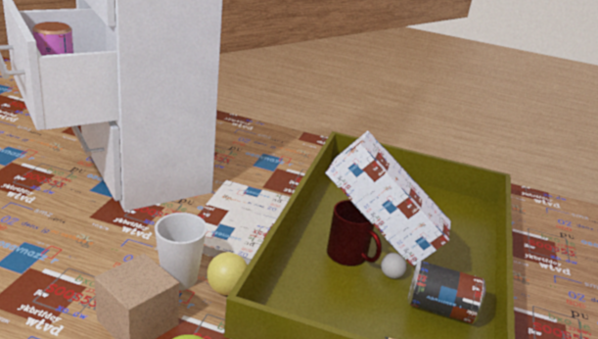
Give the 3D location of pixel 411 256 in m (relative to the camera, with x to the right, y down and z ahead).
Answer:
(0.186, 0.143, 0.969)

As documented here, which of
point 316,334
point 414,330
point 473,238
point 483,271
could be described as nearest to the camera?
point 316,334

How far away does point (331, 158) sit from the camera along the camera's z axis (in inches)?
53.42

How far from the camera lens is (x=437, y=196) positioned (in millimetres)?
1278

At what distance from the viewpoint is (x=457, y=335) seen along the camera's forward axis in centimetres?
92.2

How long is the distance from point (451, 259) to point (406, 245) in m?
0.17

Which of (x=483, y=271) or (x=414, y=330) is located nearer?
(x=414, y=330)

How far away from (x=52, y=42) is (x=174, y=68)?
22.3 cm

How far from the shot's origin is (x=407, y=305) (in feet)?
3.18

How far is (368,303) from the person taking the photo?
0.96m

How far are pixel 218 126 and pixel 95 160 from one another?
13.52 inches

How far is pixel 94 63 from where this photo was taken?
0.96m

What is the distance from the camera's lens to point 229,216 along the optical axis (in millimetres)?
1094

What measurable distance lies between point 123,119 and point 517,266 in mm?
769

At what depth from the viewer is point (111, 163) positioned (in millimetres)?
1082

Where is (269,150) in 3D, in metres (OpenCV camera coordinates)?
(-0.069, -0.045, 1.376)
